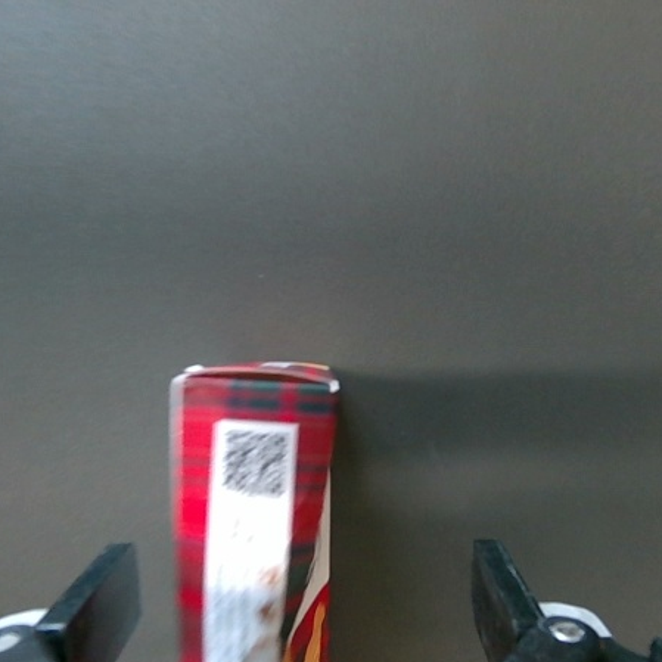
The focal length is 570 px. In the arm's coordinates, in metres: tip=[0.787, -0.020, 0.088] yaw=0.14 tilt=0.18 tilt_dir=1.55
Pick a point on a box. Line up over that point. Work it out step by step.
Box: at (252, 423)
Where the gripper would land: (300, 544)
Error right in the picture ≈ -0.009 m
Error up in the picture ≈ 0.038 m
Picture right, in the arm's axes = (cos(yaw), sin(yaw)) = (cos(0.14), sin(0.14)) = (0.990, 0.140)
Picture up, in the arm's axes = (-sin(yaw), cos(yaw)) = (-0.140, 0.990)
Move = error right · picture right + error up · picture up = -0.009 · (0.990, 0.140) + 0.038 · (-0.140, 0.990) = (-0.014, 0.036) m
Goal = tip + move = (0.787, -0.020) + (-0.014, 0.036) = (0.773, 0.016) m
Length of the move = √((-0.014)² + 0.036²) = 0.039 m
Lined up already (within 0.02 m)? 0.039 ≥ 0.02, so no
